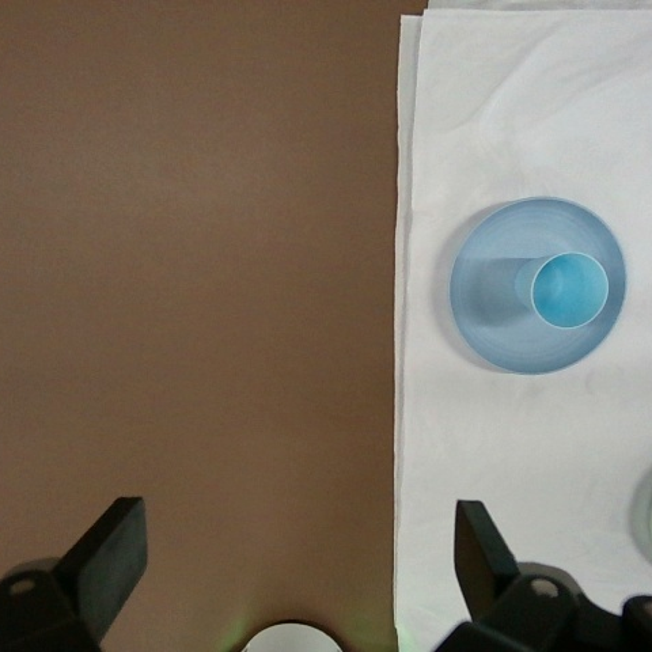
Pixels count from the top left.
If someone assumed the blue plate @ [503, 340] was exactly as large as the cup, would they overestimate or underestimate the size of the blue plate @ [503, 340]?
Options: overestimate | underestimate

underestimate

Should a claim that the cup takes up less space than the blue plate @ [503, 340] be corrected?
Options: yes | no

no

